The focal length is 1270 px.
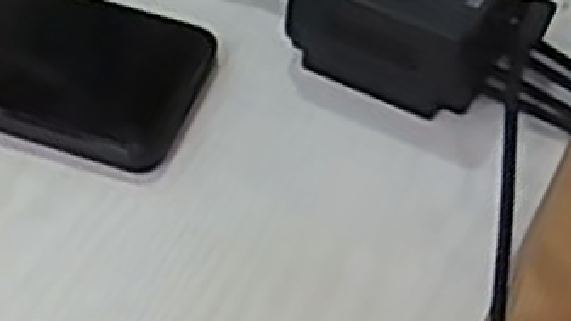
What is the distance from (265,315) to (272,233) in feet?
0.118

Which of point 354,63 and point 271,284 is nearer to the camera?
point 271,284

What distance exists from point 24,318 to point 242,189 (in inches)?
3.88

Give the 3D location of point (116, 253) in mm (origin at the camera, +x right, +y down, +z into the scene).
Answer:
(-60, 33, 453)

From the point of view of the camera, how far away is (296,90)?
0.515 m

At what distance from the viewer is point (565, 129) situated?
502 mm

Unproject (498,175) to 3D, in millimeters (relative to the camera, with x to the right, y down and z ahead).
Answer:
(78, 5, 474)

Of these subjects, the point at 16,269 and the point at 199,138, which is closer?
the point at 16,269

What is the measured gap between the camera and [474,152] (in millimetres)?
498

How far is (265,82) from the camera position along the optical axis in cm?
52.0

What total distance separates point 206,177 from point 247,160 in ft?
0.059

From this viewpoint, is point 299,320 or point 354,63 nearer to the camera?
point 299,320

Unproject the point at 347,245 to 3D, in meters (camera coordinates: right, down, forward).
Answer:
(0.022, 0.031, 0.466)

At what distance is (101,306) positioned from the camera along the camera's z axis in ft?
1.428

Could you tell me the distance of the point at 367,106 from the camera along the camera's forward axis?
0.510 metres

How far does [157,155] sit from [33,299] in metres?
0.080

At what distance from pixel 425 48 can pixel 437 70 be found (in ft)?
0.037

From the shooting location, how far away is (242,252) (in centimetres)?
45.8

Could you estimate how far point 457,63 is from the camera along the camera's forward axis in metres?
0.479

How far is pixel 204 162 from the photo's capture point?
1.613 ft
